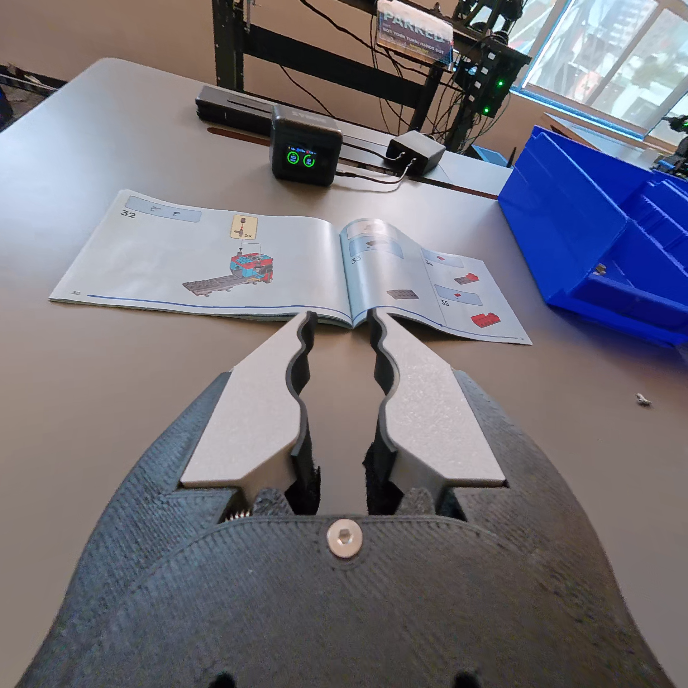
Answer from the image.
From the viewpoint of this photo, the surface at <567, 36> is 211.9 cm away.
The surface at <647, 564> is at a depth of 18.0 cm.
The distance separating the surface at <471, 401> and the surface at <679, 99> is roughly 439.1 cm.
